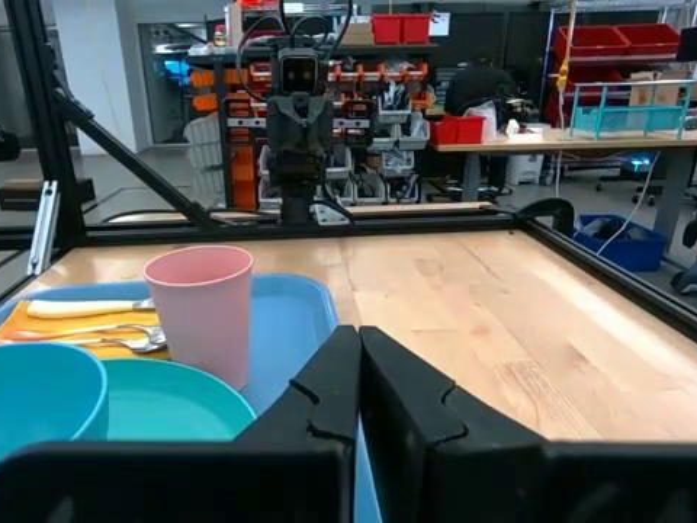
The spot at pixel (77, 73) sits 448.0 centimetres from the camera.
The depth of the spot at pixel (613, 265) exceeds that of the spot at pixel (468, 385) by 21.9 centimetres.
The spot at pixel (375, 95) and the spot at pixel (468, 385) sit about 207.0 centimetres from each other.
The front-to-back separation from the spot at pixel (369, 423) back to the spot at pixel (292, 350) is 35.2 centimetres.
